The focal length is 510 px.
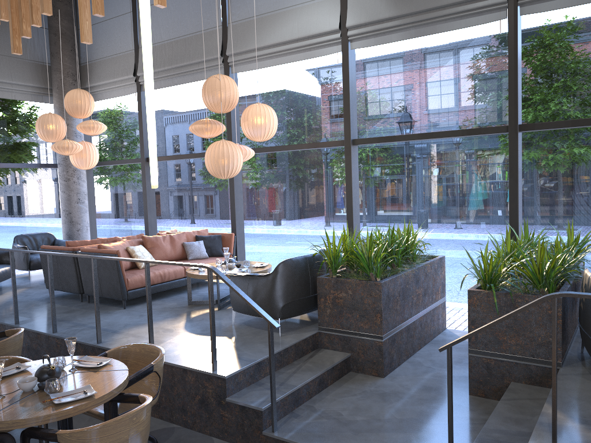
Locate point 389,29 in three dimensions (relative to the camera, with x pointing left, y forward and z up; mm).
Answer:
(-1170, 6347, 2380)

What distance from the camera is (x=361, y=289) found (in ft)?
15.8

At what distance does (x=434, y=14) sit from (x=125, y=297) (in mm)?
5031

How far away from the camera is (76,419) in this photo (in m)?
4.54

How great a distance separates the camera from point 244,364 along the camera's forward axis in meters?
4.22

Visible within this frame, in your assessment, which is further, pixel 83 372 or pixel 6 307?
pixel 6 307

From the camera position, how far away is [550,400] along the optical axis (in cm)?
333

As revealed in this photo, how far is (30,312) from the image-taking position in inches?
249

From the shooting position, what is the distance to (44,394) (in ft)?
10.5

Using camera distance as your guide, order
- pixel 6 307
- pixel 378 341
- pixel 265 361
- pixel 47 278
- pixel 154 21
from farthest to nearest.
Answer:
pixel 154 21
pixel 47 278
pixel 6 307
pixel 378 341
pixel 265 361

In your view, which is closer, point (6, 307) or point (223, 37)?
point (6, 307)

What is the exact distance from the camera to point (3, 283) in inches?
334

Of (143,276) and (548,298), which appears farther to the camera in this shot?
(143,276)

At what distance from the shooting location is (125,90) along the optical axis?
9288 millimetres

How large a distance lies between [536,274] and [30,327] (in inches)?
202

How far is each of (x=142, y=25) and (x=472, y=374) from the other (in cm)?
362

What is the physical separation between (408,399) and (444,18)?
14.0 ft

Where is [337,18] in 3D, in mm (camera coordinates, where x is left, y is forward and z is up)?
(-556, 6714, 2669)

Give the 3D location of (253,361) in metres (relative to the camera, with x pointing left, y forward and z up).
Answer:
(0.35, 4.27, -1.17)

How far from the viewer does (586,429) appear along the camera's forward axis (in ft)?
9.65

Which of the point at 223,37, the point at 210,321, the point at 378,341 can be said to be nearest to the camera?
the point at 210,321

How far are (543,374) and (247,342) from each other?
251cm

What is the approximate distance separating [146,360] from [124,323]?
5.44ft
